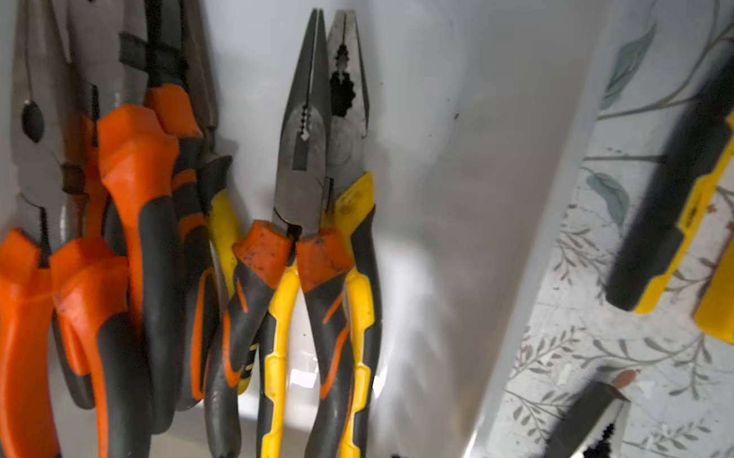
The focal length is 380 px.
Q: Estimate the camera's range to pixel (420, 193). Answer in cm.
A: 16.6
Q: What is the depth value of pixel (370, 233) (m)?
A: 0.153
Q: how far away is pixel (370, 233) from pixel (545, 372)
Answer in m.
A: 0.104
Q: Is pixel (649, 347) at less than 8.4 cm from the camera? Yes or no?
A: no
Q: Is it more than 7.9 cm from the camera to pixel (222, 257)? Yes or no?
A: yes
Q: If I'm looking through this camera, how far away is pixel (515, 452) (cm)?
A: 18.8
